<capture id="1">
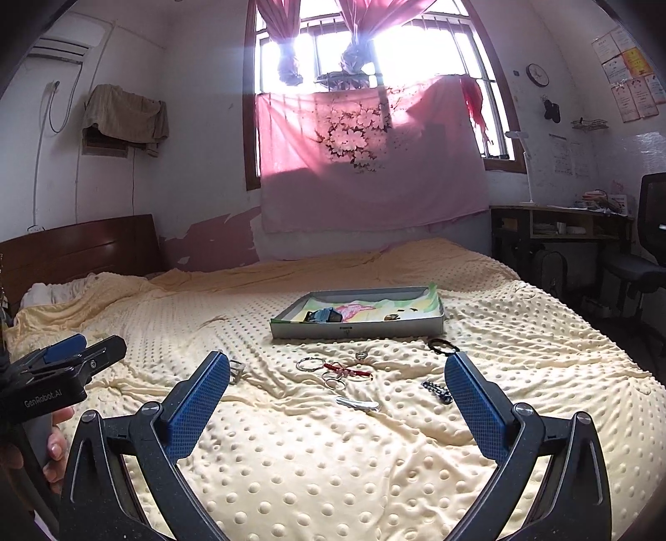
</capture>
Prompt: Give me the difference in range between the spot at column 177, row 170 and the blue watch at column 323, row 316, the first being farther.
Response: 38.7 in

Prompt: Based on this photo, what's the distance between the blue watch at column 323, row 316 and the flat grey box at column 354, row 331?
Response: 2.7 in

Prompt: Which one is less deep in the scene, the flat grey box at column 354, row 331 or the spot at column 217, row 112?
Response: the flat grey box at column 354, row 331

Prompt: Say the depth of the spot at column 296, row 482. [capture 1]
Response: 6.4 in

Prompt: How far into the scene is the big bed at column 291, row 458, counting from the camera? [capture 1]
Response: 7.5 in

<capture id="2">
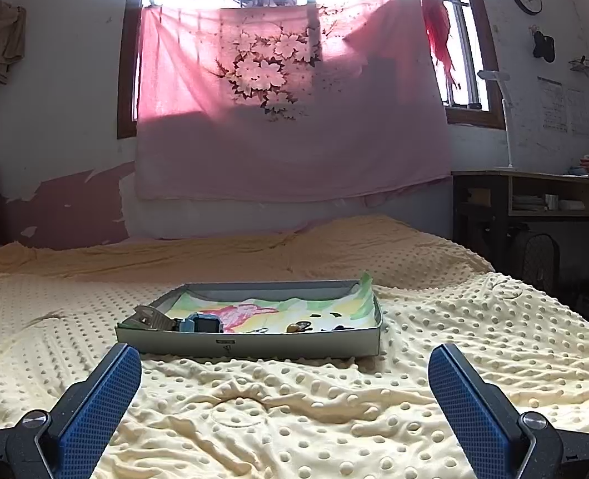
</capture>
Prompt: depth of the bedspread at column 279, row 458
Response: 8.4 in

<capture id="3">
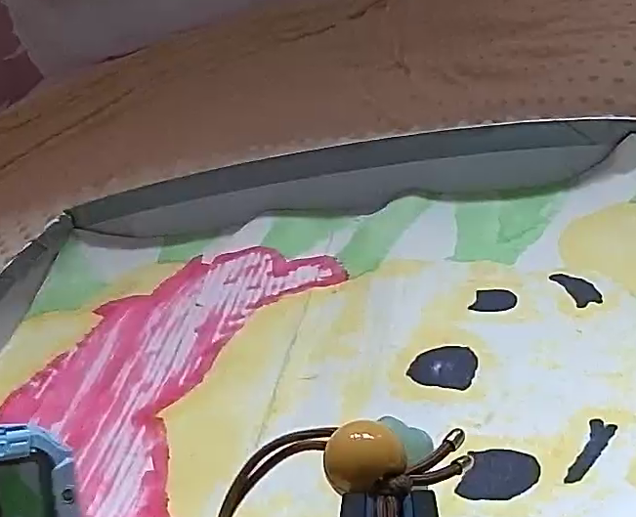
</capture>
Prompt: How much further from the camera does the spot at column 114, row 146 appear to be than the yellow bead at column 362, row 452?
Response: 22.8 in

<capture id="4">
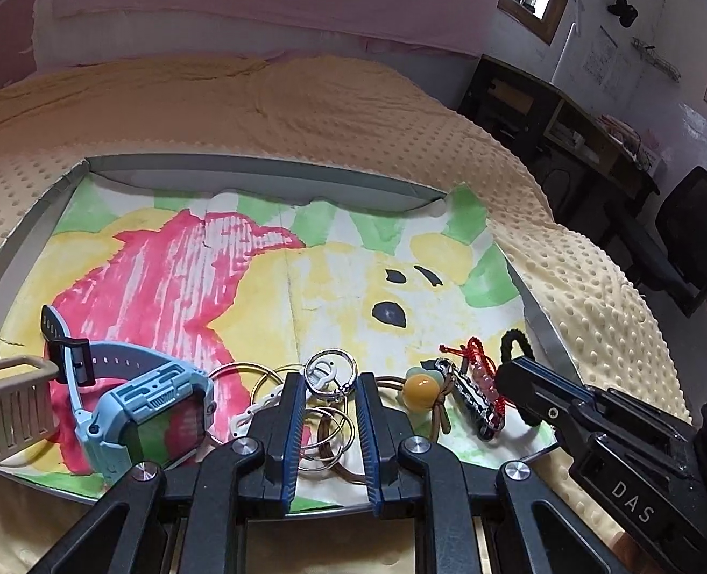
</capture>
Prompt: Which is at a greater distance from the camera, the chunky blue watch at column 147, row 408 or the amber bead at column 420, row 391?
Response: the amber bead

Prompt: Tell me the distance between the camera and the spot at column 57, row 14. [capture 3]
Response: 40.4 in

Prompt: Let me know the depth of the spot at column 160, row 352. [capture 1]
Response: 16.3 in

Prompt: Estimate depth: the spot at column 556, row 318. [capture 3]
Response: 7.5 in

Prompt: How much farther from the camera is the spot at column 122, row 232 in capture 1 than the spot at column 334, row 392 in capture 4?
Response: 42.0 in

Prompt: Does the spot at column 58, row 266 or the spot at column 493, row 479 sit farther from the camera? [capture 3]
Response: the spot at column 58, row 266

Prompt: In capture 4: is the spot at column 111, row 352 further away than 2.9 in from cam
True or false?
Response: true

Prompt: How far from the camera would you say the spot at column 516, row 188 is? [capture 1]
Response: 46.2 in

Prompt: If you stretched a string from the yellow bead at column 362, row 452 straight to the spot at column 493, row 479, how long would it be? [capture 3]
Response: 1.9 in

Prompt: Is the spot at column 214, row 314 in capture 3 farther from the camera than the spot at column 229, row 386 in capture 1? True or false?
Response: false

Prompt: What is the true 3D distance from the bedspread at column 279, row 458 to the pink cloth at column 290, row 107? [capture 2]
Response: 50.4 in

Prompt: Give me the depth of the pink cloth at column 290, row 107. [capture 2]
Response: 51.0 in

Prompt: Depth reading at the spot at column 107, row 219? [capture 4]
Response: 7.5 in

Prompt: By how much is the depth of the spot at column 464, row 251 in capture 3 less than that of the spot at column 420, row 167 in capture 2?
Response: 40.9 in

